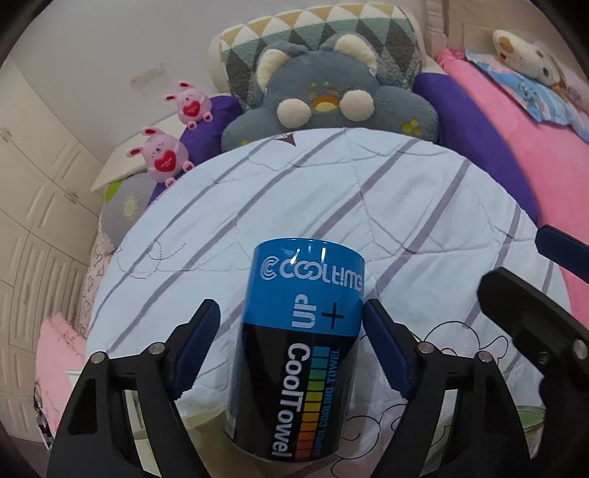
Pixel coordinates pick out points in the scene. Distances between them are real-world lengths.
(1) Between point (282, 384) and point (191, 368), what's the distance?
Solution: 1.5 inches
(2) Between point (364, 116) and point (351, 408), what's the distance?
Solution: 24.7 inches
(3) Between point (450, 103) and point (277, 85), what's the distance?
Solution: 19.0 inches
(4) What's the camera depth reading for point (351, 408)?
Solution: 4.4 inches
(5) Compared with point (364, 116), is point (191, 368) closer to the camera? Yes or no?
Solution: yes
